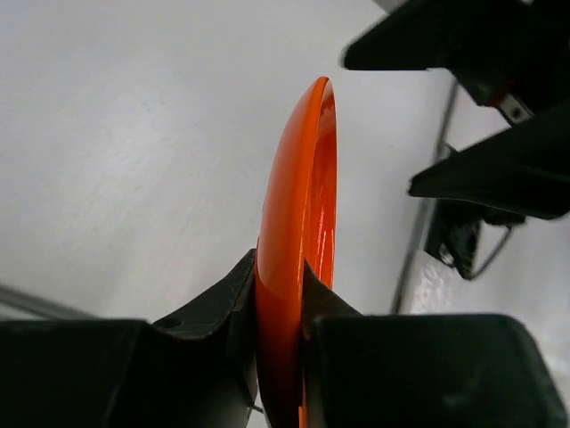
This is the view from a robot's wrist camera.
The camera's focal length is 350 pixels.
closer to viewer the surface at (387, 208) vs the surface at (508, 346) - the surface at (508, 346)
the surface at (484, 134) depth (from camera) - 0.657 m
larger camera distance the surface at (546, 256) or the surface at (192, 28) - the surface at (546, 256)
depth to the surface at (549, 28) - 0.167 m
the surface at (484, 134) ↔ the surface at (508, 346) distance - 0.739 m
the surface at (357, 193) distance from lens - 0.497 m
